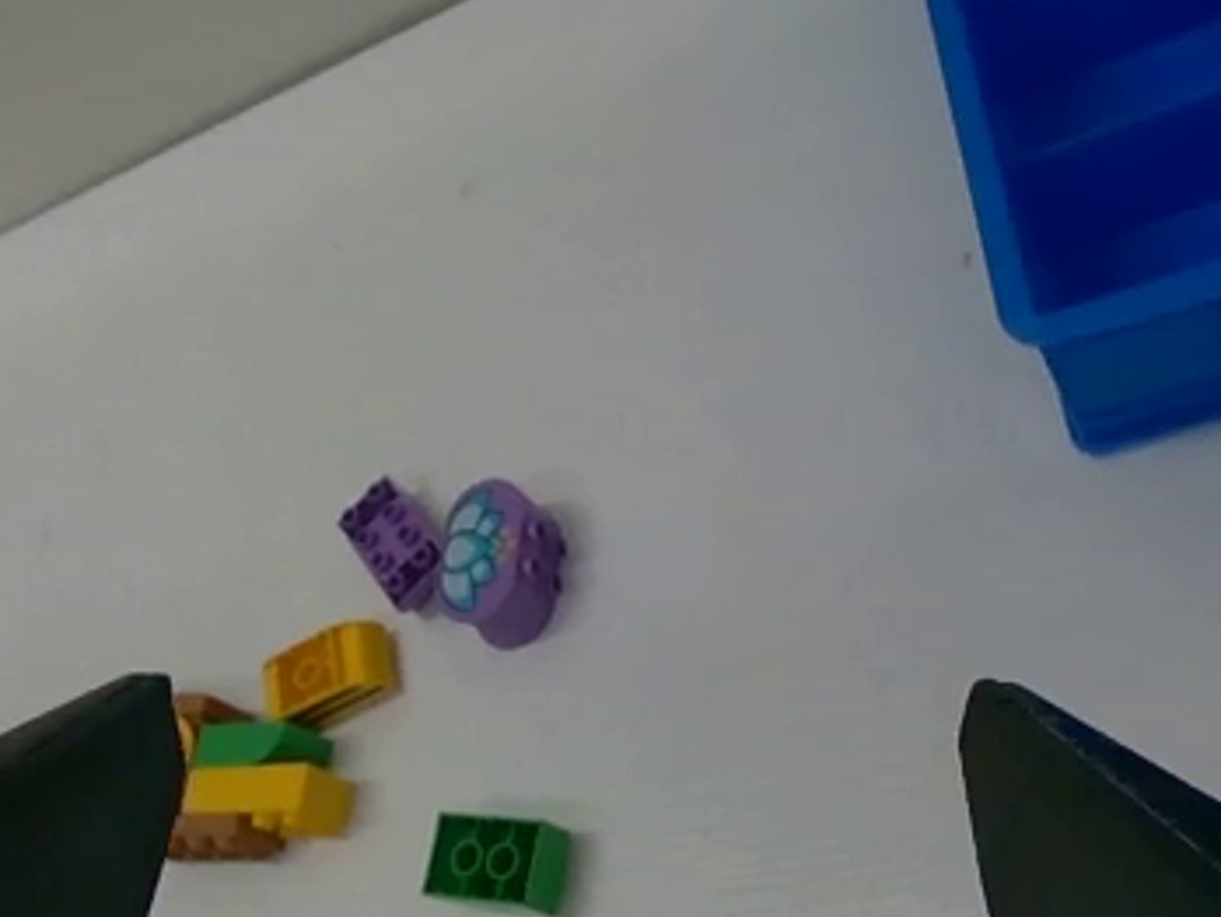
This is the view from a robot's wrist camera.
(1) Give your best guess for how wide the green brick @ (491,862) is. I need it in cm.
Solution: Approximately 3.1cm.
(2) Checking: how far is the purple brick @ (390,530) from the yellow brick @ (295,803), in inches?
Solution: Approximately 4.8in.
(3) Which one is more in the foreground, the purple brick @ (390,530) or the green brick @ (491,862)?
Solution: The green brick.
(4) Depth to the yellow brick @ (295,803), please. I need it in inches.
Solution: Approximately 21.3in.
